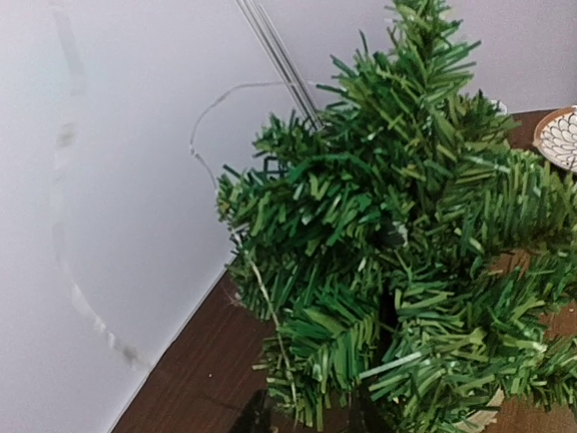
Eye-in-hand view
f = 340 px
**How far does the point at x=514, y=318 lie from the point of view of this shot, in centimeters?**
Looks like 8.7cm.

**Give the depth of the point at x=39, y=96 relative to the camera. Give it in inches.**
Roughly 16.3in from the viewpoint.

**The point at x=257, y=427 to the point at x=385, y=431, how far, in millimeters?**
About 30mm apart.

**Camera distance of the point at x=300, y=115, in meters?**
Around 0.856m.

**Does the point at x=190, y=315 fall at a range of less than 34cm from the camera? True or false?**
false

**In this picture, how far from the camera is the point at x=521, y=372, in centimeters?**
Roughly 7.4cm from the viewpoint.

